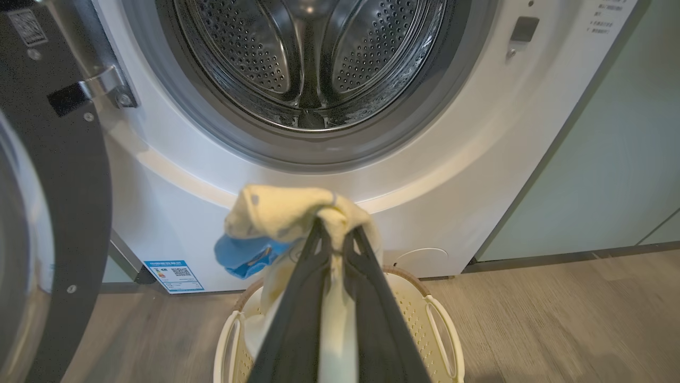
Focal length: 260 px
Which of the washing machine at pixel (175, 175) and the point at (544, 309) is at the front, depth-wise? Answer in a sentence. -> The washing machine at pixel (175, 175) is closest.
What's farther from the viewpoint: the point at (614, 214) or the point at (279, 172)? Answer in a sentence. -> I'd go with the point at (614, 214).
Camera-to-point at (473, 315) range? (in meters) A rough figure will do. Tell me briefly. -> About 0.51 metres from the camera.
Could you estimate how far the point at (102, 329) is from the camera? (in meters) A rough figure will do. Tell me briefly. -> About 0.48 metres from the camera.
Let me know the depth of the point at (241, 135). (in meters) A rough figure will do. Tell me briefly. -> About 0.30 metres.
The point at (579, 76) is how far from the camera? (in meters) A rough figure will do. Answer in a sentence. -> The camera is 0.26 metres from the point at (579, 76).
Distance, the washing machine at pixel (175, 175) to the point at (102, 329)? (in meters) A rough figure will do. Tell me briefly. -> Close to 0.43 metres.
